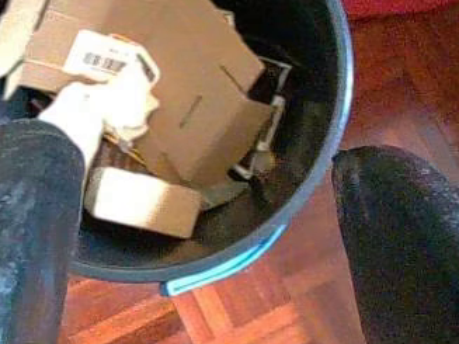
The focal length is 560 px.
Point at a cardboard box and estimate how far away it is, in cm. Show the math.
Pixel: (121, 197)
Endpoints: (137, 226), (148, 176)
Span in the image = √((148 − 137)² + (226 − 176)²) = 51 px
Actual span ≈ 4.0 cm
Depth = focal length × actual span / span in the image = 560 × 4.0 / 51 = 43.9 cm
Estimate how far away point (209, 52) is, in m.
0.451
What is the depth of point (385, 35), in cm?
67.1
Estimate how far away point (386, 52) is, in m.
0.670
